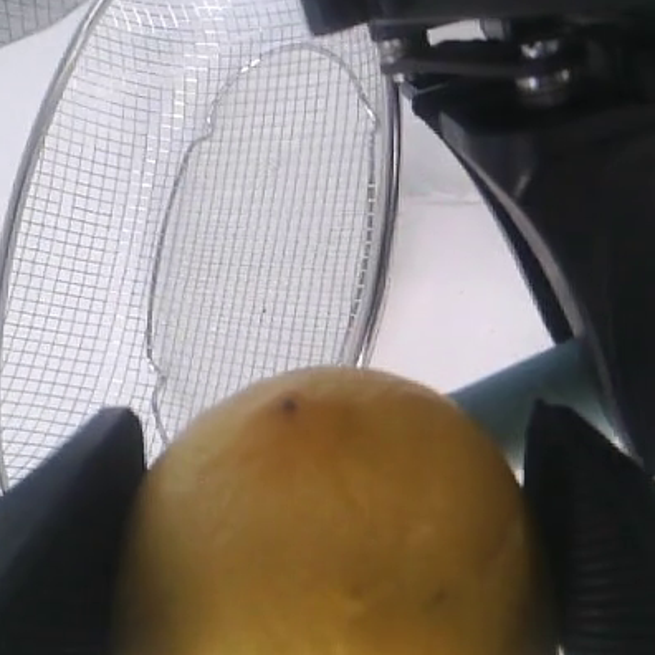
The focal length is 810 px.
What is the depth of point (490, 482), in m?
0.097
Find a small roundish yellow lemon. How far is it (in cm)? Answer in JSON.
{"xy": [329, 531], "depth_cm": 8.7}
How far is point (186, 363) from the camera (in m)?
0.396
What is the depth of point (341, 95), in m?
0.377
